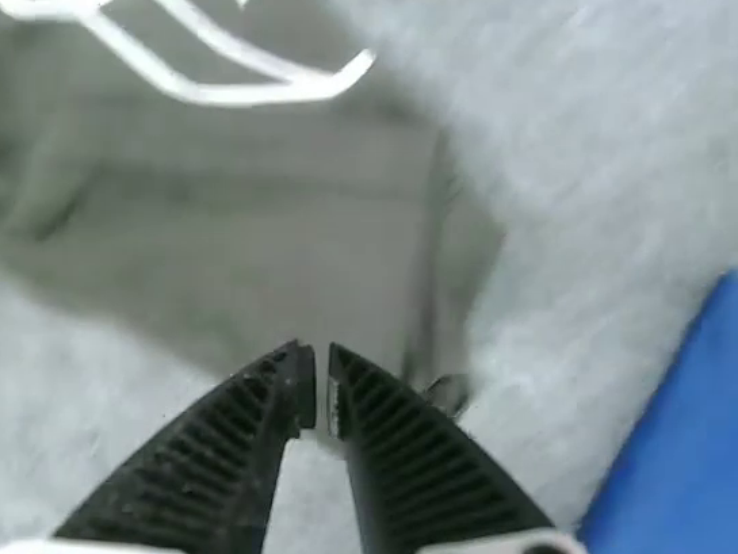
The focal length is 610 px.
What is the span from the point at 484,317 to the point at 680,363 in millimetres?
73

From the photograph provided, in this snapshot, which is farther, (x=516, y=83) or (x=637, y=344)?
(x=637, y=344)

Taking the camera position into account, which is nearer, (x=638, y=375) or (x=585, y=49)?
(x=585, y=49)

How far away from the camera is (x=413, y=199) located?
20.4 cm

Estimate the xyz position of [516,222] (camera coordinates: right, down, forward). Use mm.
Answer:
(50, -18, 211)

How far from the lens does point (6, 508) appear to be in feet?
0.750

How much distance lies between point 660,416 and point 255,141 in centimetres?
17.3

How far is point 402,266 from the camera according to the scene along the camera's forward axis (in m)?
0.209

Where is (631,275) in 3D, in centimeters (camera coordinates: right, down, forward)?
(9.3, 0.0, 22.1)

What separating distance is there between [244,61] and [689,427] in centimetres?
19.5

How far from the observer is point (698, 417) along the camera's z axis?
8.69 inches

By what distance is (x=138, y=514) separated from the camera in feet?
0.278

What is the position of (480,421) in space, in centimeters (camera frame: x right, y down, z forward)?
(4.2, 5.5, 23.4)

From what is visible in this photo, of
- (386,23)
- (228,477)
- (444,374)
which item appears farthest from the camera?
(444,374)

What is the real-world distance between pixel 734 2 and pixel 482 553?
7.71 inches

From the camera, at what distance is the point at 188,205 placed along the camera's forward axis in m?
0.200

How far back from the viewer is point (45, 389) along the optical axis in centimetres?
21.5

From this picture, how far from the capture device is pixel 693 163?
21.0cm

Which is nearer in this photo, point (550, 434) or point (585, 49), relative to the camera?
point (585, 49)

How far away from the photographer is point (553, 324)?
224 millimetres

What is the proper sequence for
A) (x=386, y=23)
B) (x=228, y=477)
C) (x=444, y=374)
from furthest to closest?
(x=444, y=374) → (x=386, y=23) → (x=228, y=477)

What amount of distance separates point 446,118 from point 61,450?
180 mm

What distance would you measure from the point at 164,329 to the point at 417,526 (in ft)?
0.487
